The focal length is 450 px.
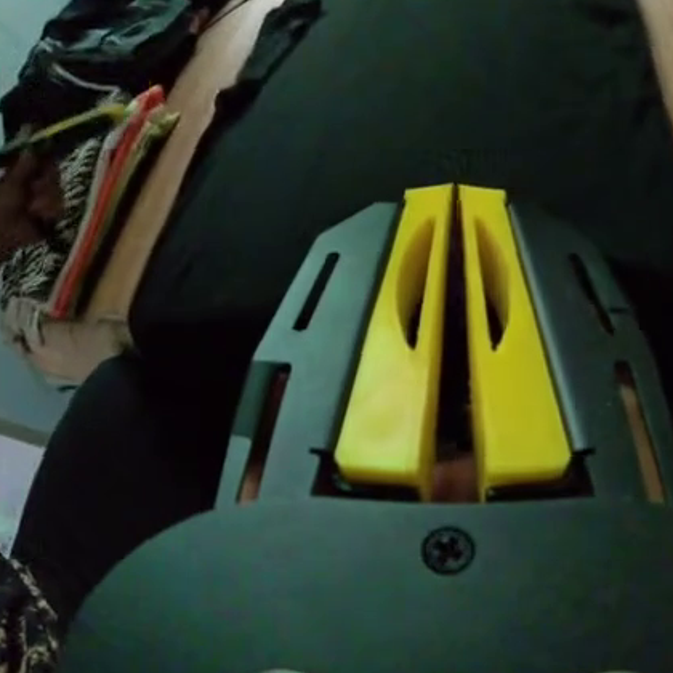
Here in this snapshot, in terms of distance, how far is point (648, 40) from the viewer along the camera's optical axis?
20.3cm

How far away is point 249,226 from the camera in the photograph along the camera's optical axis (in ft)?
1.49

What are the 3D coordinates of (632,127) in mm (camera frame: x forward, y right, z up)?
(203, 175, 119)

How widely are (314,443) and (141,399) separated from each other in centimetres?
51.5

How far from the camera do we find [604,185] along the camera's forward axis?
0.687 feet

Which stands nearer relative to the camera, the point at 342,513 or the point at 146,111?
the point at 342,513

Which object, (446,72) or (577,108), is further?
(446,72)

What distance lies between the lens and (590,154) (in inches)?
8.66

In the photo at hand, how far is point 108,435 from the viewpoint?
51.7cm

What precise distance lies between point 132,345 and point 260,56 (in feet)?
1.58

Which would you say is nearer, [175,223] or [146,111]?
[175,223]

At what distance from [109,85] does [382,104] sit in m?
0.96

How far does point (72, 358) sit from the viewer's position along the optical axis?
78.5 centimetres

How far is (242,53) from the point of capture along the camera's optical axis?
718 mm

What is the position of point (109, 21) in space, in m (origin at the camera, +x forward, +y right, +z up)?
(0.980, -0.698, 0.788)

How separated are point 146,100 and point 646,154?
0.88 meters

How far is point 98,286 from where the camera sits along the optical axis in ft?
2.45

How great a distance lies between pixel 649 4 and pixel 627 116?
0.13 meters

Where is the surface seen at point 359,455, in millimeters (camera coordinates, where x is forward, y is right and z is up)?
(68, 3, -18)

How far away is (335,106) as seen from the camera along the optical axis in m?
0.43

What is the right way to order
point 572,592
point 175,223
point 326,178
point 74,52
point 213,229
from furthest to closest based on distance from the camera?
point 74,52, point 175,223, point 213,229, point 326,178, point 572,592

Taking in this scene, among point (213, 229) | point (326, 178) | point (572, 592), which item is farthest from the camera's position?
point (213, 229)

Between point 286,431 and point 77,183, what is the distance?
0.85 metres
